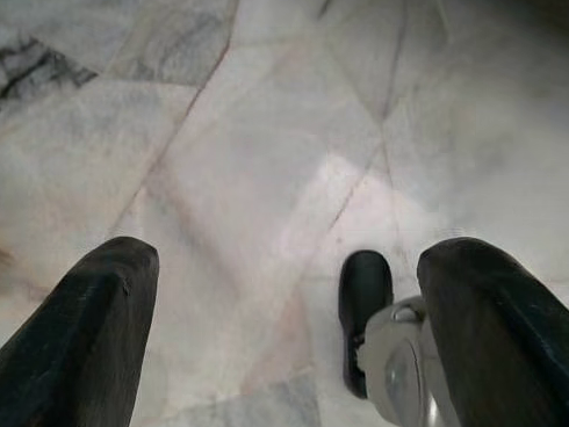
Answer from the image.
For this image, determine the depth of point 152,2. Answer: Around 69.8 cm.
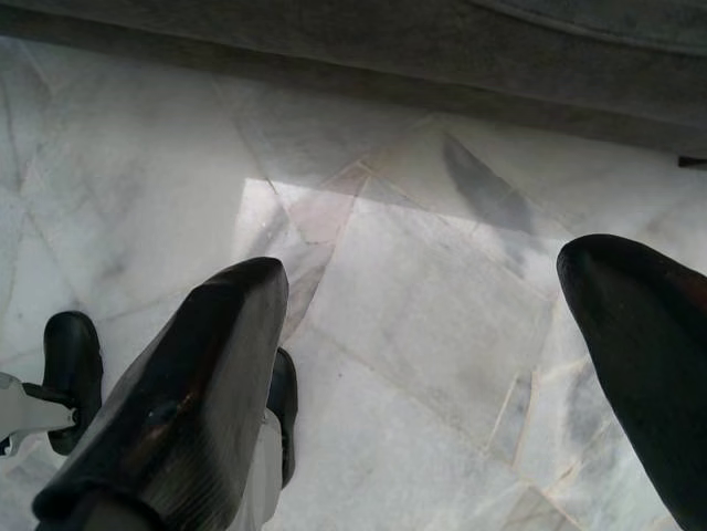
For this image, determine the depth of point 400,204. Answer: Around 65.2 cm.
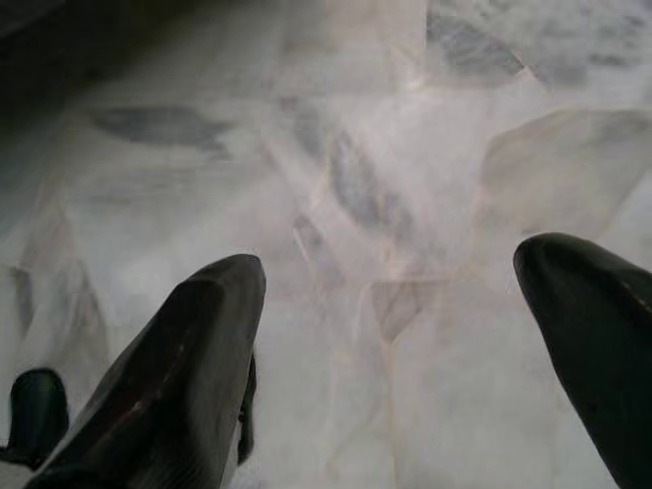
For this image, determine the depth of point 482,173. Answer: Around 71.5 cm.
